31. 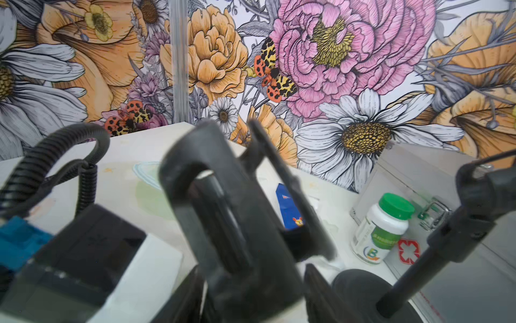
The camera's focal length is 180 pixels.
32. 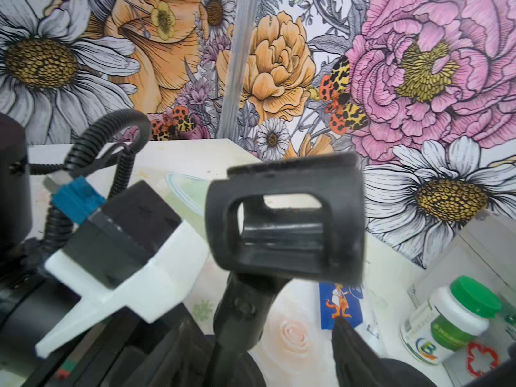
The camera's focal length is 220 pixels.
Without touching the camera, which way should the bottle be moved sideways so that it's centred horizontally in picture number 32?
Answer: Left.
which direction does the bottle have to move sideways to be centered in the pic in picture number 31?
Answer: Left.
